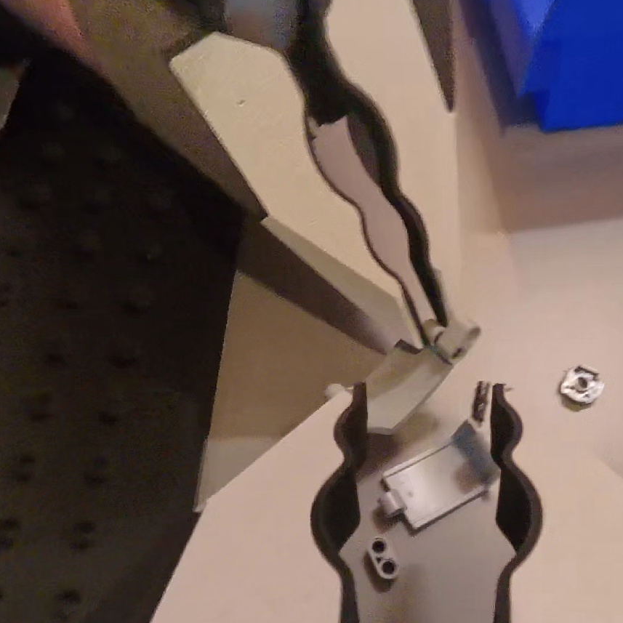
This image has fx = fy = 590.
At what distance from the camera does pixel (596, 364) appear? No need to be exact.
approximately 22 centimetres

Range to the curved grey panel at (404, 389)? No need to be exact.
approximately 20 centimetres

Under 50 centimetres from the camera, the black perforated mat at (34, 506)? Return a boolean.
true

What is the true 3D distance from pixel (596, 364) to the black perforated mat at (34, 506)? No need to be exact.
approximately 21 centimetres

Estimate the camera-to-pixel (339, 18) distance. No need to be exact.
approximately 17 centimetres

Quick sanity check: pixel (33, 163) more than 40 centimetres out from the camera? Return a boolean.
false

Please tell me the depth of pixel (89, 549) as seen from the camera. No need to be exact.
approximately 19 centimetres

